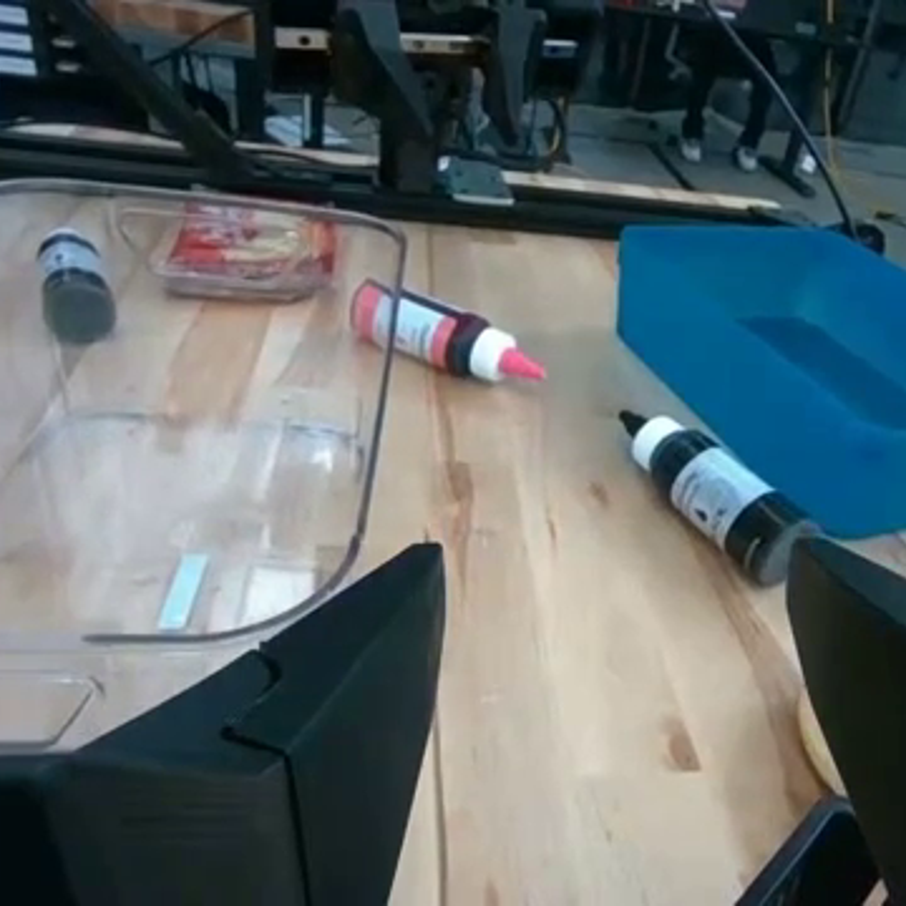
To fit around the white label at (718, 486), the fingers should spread 3.3 centimetres.
